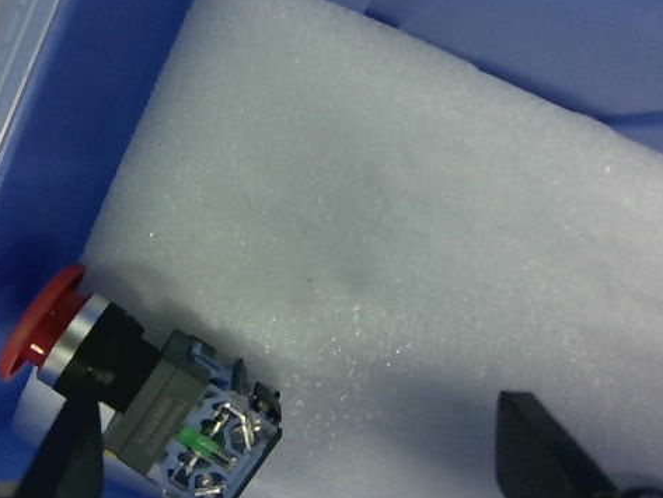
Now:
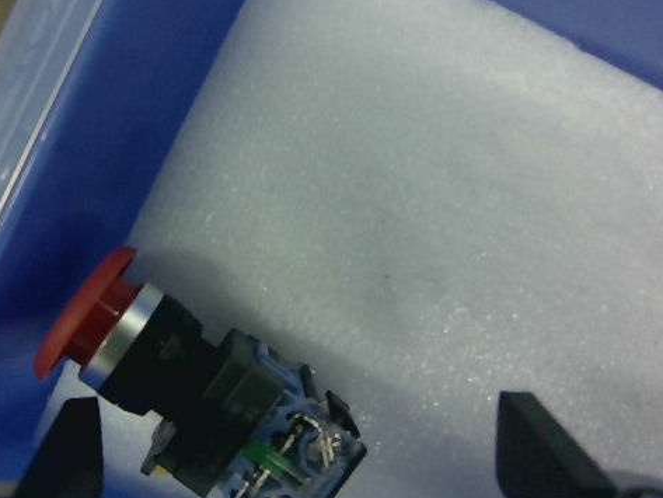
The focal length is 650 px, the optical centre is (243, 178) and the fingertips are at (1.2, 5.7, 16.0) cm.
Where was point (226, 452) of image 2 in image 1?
[161, 437]
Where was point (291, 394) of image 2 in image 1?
[215, 388]
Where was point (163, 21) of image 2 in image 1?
[96, 67]
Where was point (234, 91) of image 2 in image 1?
[170, 121]
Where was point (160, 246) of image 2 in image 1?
[110, 259]
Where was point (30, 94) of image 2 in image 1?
out of view
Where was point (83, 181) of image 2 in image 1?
[33, 209]
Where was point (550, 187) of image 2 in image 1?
[455, 196]
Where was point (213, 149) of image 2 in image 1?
[153, 172]
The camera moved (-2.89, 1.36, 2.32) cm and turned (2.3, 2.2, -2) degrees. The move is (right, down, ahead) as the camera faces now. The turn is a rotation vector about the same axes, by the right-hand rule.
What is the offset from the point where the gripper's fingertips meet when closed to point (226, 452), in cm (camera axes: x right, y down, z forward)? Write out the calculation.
Match in image 1: (161, 437)
Lens distortion: small
Without the rotation = (161, 437) rotated by (-2.3, -2.2, 2) degrees = (124, 466)
Parallax in x = 124 − 226 = -102 px
Pixels from centre = 124 − 243 = -119 px
Depth = (focal length × move right − pixels from centre × move ahead) / parallax = (650 × (-2.89) − (-119) × 2.32) / (-102) = (-1878.5 − (-276.08)) / (-102) = -1602.42 / (-102) = 15.7 cm
Right of the camera = (x − centre x) × depth / focal length = (226 − 243) × 15.7 / 650 = -0.4 cm
Down from the camera = (y − centre y) × depth / focal length = (452 − 178) × 15.7 / 650 = 6.6 cm
Offset = (right, down, depth) − fingertips = (-0.4, 6.6, 15.7) − (1.2, 5.7, 16.0) = (-1.6, 0.9, -0.3) cm
Between the fingers? yes
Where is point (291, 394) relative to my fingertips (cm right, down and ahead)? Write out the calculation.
Match in image 1: (215, 388)
Lens distortion: small
Without the rotation = (215, 388) rotated by (-2.3, -2.2, 2) degrees = (181, 416)
Parallax in x = 181 − 291 = -110 px
Pixels from centre = 181 − 243 = -62 px
Depth = (focal length × move right − pixels from centre × move ahead) / parallax = (650 × (-2.89) − (-62) × 2.32) / (-110) = (-1878.5 − (-143.84)) / (-110) = -1734.66 / (-110) = 15.8 cm
Right of the camera = (x − centre x) × depth / focal length = (291 − 243) × 15.8 / 650 = 1.2 cm
Down from the camera = (y − centre y) × depth / focal length = (394 − 178) × 15.8 / 650 = 5.3 cm
Offset = (right, down, depth) − fingertips = (1.2, 5.3, 15.8) − (1.2, 5.7, 16.0) = (0.0, -0.4, -0.2) cm
Between the fingers? yes
